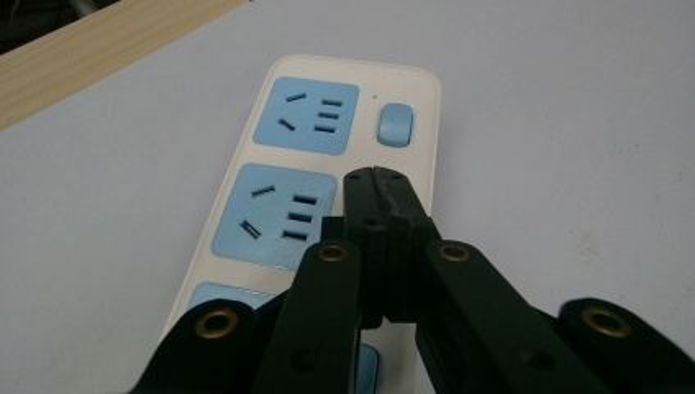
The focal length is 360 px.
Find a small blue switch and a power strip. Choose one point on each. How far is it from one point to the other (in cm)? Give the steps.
Small blue switch: at (395, 123), depth ≈ 12.7 cm
Power strip: at (328, 164), depth ≈ 12.2 cm
Difference in the image plane ≈ 2.8 cm
Depth difference = 12.7 − 12.2 = 0.5 cm
Straight-line distance = √(difference in the image plane² + depth difference²) = √(2.8² + 0.5²) = 2.8 cm
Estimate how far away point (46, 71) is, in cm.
22.0
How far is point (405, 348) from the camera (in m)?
0.085
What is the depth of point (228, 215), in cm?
11.4
